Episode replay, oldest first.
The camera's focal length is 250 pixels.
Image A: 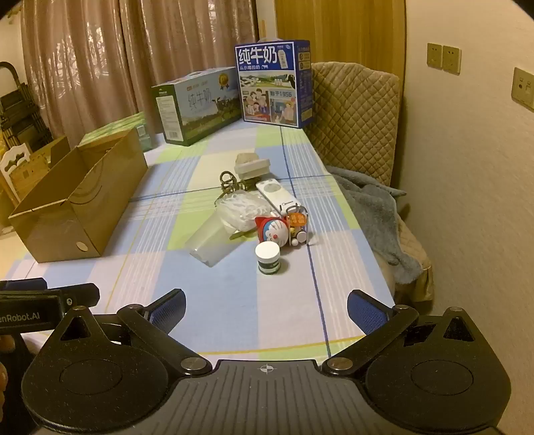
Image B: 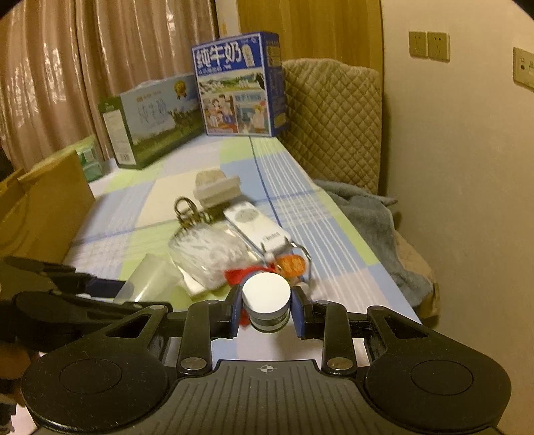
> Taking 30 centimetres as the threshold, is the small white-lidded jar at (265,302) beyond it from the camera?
No
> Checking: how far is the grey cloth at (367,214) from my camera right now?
Approximately 68.3 centimetres
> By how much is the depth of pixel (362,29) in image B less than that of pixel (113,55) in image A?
55.6 centimetres
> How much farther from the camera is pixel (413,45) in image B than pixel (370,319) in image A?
41.4 centimetres
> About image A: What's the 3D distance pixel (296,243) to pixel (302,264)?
Approximately 3.3 centimetres
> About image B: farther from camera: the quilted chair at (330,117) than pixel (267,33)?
Yes
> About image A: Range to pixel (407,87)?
Approximately 75.5 centimetres
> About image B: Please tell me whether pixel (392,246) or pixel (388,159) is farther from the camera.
Pixel (388,159)
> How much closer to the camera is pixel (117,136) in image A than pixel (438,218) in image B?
12.9 centimetres
